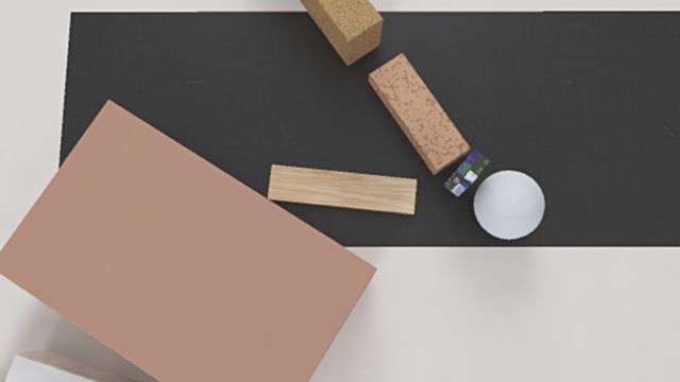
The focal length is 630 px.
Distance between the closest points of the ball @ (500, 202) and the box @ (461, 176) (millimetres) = 7
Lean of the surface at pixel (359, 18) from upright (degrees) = 90
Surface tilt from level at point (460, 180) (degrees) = 89
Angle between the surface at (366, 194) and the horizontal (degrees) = 0
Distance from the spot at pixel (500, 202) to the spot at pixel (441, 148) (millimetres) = 69
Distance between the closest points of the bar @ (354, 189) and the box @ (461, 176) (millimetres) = 23
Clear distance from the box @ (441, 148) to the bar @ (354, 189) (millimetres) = 15
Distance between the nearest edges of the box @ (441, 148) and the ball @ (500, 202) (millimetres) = 27
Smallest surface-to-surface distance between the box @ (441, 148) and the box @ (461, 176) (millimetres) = 6
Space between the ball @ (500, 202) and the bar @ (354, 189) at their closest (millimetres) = 47
